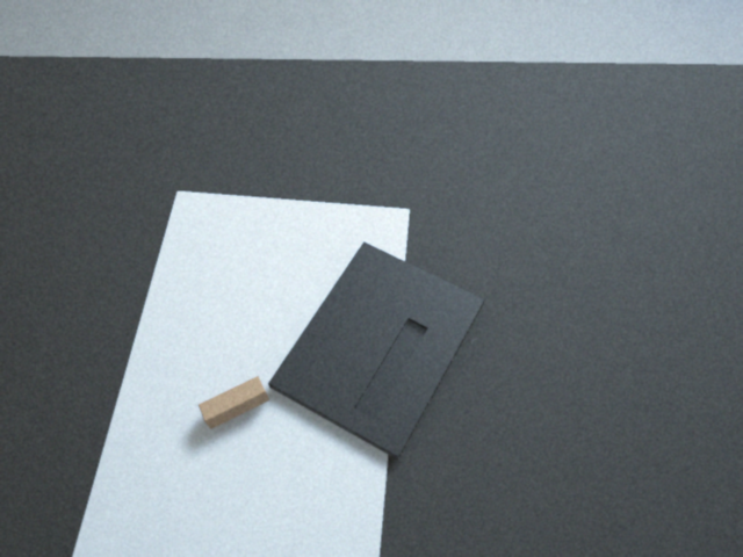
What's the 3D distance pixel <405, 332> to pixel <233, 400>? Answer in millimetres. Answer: 193
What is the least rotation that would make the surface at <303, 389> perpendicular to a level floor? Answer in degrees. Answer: 90
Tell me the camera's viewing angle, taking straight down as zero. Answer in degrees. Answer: 29
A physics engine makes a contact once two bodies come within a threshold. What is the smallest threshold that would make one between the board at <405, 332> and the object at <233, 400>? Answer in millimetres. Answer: 5
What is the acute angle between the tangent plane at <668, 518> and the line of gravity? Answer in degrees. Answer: 90
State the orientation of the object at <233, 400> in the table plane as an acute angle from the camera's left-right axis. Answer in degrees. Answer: 28
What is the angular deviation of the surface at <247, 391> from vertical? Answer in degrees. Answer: 89
